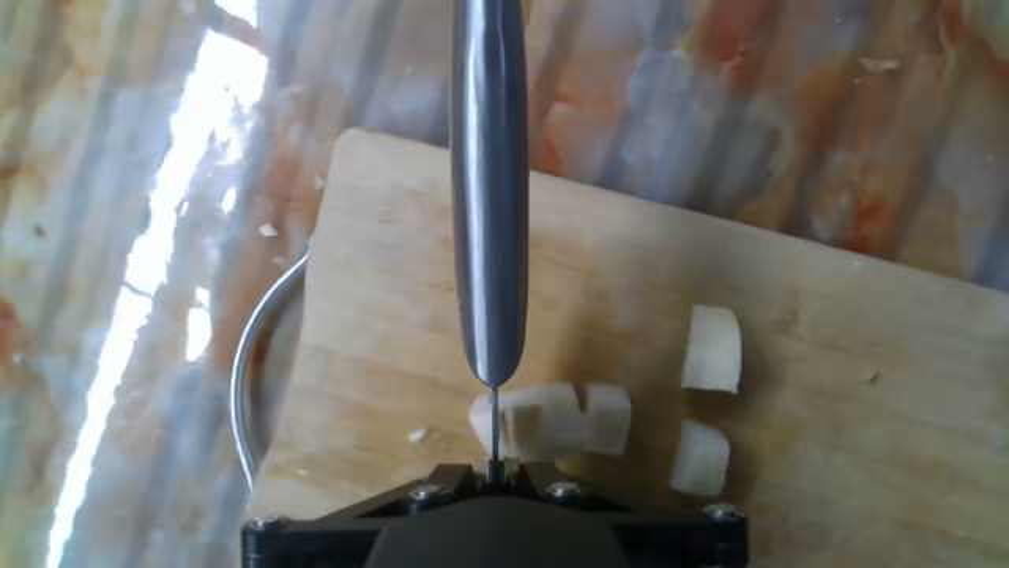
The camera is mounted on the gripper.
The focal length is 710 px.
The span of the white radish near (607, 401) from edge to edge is 17 millimeters.
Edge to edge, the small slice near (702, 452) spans 19 millimeters.
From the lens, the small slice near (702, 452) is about 284 millimeters away.
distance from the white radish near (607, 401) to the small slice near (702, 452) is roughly 42 millimeters
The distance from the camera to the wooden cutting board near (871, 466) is 289 millimeters.
